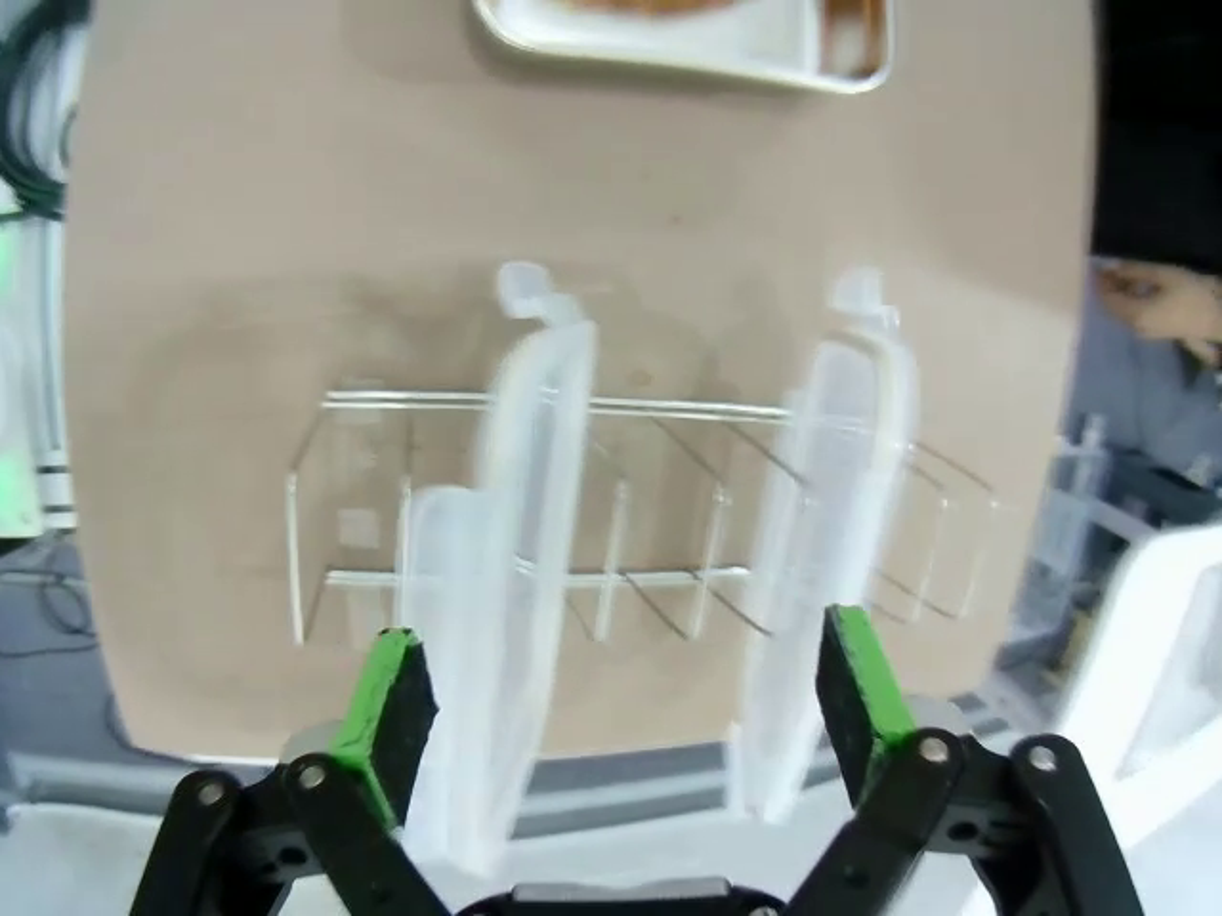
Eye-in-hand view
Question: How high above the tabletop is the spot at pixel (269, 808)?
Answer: approx. 9.4 inches

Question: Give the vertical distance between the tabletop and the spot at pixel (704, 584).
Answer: approx. 0.0 inches

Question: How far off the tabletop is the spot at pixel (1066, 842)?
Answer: approx. 11.2 inches

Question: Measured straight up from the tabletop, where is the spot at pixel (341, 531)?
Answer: approx. 0.0 inches

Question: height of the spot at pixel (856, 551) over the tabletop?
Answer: approx. 6.7 inches

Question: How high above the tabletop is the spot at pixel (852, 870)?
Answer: approx. 10.7 inches

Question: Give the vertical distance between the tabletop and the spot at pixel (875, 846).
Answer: approx. 10.7 inches

